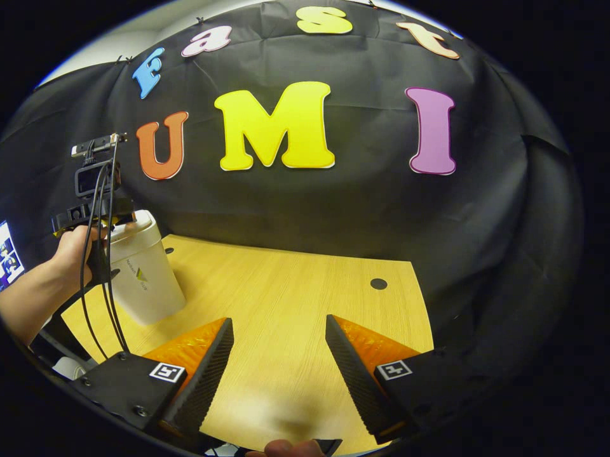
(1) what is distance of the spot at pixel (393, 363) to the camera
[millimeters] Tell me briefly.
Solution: Around 72 millimetres.
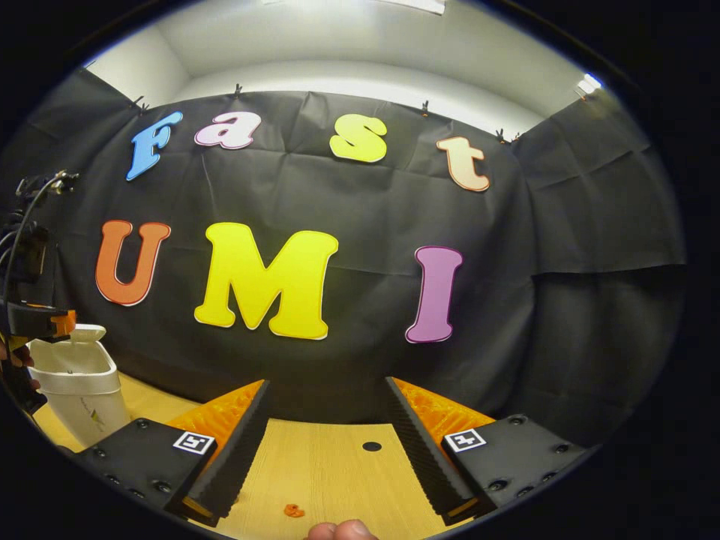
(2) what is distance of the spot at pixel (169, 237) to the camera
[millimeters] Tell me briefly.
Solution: Around 511 millimetres.
